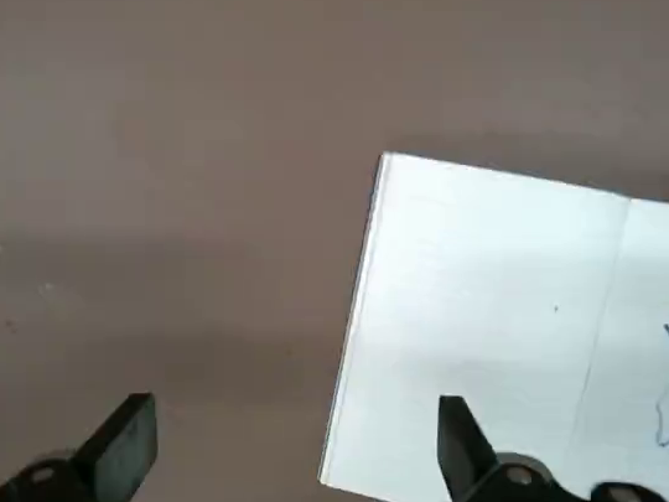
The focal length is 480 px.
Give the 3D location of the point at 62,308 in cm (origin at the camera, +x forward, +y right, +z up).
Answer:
(30.4, -17.5, -3.7)

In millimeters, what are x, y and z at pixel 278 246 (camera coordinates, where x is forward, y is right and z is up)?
(297, -35, 3)

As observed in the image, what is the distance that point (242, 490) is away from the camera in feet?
1.028

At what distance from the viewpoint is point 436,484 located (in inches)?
11.98

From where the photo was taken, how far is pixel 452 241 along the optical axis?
0.946 ft

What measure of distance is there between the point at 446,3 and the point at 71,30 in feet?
0.741

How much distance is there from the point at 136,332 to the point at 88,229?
7.2 cm

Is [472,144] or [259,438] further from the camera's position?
[259,438]

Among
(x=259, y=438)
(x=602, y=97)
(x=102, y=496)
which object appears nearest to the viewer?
(x=102, y=496)

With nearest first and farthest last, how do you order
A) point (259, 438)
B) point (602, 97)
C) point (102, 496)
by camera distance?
point (102, 496), point (602, 97), point (259, 438)

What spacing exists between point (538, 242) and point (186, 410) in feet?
0.798

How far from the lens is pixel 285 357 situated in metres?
0.304

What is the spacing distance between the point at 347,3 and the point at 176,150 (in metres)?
0.135

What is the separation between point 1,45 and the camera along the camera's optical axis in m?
0.288

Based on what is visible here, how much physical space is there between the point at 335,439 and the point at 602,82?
26.9cm

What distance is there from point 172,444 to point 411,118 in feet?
0.842

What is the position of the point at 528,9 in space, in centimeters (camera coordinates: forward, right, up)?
(27.7, 11.2, 14.0)

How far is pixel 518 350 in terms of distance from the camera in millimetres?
293

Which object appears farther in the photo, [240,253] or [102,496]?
[240,253]

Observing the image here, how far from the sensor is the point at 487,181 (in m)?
0.284

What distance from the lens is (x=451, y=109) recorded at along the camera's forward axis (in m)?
0.285

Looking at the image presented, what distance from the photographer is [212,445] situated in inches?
12.24
